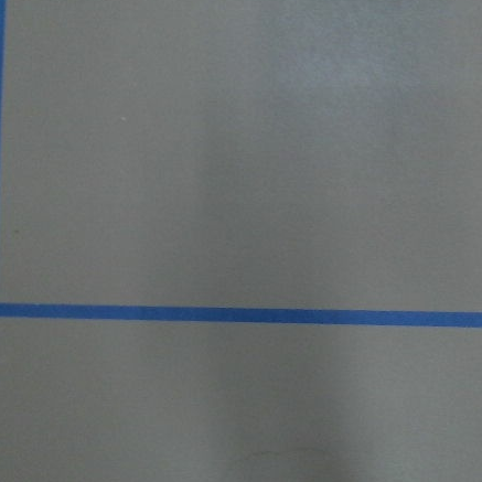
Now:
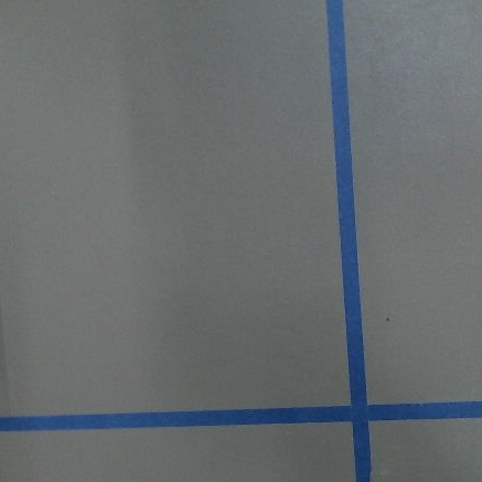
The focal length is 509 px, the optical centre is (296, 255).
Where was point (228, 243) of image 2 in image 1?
out of view
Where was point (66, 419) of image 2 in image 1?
out of view
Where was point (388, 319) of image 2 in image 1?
[18, 230]
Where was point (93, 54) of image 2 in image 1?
out of view
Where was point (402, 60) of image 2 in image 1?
[48, 19]
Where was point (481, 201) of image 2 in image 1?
[98, 137]
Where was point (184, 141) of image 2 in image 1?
out of view
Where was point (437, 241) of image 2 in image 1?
[61, 168]
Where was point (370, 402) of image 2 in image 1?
out of view
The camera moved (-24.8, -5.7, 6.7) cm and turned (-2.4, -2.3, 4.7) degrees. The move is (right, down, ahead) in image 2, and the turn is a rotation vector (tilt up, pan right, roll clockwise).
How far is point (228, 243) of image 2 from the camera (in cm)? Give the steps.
In image 1: out of view, so can't triangulate
Depth ≈ 32.7 cm
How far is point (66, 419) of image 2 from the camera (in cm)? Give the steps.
In image 1: out of view, so can't triangulate
Depth ≈ 34.3 cm
